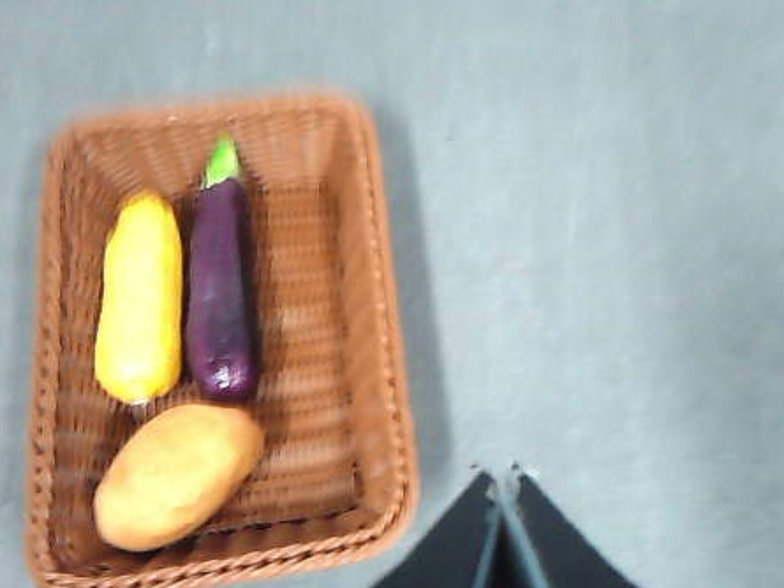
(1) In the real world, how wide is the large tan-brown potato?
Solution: ~5.7 cm
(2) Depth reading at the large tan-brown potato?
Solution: ~40.2 cm
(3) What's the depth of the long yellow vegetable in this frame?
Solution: ~45.4 cm
